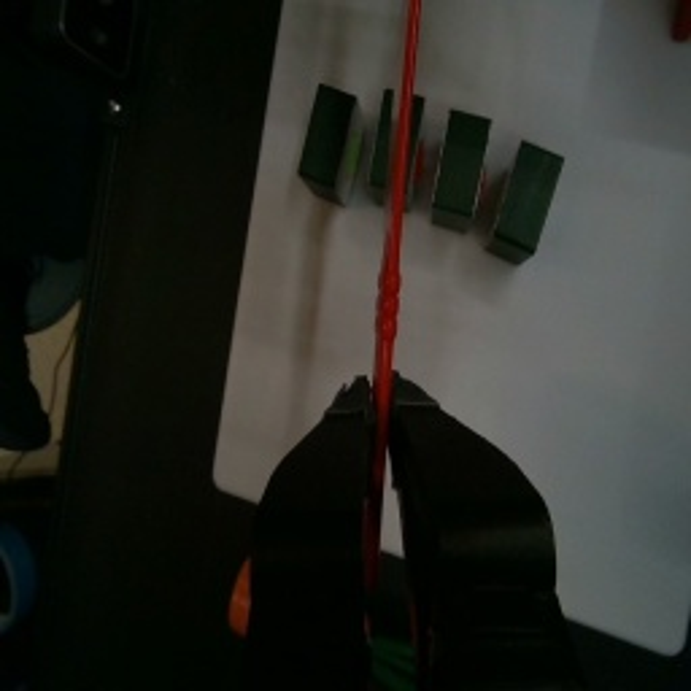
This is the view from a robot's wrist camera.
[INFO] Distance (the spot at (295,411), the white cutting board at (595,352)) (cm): 16.7
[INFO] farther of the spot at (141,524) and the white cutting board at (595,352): spot at (141,524)
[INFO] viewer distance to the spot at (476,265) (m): 0.231
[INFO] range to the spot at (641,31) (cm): 21.5
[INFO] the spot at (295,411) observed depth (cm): 24.8
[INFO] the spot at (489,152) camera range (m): 0.228
